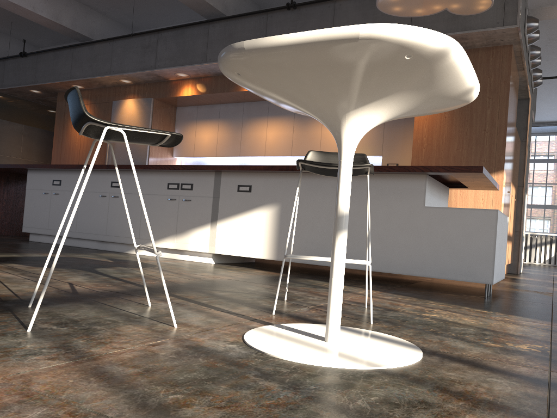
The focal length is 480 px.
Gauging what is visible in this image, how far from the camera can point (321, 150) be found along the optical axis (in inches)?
284

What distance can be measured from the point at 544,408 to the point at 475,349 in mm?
607

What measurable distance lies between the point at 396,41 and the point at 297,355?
3.11ft

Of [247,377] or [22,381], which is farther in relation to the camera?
[247,377]

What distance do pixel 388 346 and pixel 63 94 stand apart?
9418 mm

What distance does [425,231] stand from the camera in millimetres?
3771

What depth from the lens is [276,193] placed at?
443 cm

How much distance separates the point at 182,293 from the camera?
103 inches

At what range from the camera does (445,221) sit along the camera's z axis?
146 inches

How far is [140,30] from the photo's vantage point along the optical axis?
360 inches

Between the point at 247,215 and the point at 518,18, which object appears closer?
the point at 247,215

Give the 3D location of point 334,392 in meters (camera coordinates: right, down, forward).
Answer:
(0.09, 0.42, 1.17)

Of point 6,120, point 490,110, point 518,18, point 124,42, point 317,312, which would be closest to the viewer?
point 317,312

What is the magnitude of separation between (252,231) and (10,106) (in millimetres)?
7997

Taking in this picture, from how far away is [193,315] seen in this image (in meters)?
2.01

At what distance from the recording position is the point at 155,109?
816 centimetres

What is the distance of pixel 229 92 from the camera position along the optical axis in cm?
740

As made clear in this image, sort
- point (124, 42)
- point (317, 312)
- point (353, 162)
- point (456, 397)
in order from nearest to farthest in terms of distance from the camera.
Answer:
point (456, 397) → point (317, 312) → point (353, 162) → point (124, 42)

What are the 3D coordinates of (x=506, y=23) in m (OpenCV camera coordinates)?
(2.20, -2.08, 5.11)

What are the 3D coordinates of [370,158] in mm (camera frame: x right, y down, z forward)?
(1046, -904, 7089)

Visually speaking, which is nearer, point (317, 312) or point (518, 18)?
point (317, 312)

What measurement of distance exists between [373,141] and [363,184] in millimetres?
2953

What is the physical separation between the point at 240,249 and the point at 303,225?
2.31ft
